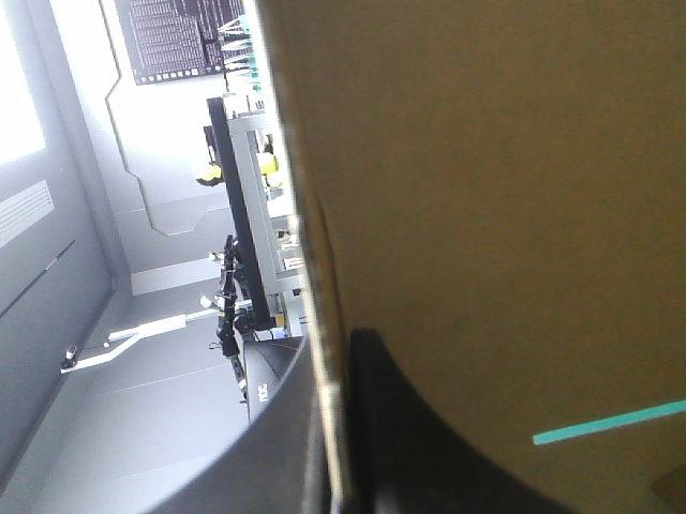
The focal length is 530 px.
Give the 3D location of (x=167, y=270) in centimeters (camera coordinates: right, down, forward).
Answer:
(-124.9, 29.1, 389.2)

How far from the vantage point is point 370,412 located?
0.273ft

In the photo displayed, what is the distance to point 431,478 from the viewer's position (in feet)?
0.213

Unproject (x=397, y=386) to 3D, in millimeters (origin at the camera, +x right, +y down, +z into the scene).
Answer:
(10, 27, 91)

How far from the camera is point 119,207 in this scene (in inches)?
144.48

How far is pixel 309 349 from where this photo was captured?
104mm

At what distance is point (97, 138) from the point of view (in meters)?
3.506

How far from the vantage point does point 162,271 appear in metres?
3.877

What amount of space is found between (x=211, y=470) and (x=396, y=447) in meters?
0.024

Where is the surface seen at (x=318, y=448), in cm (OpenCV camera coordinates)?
(-0.3, 3.0, 7.4)

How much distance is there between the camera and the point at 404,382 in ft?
0.302

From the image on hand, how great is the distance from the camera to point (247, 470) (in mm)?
68

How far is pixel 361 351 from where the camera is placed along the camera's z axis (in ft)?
0.339
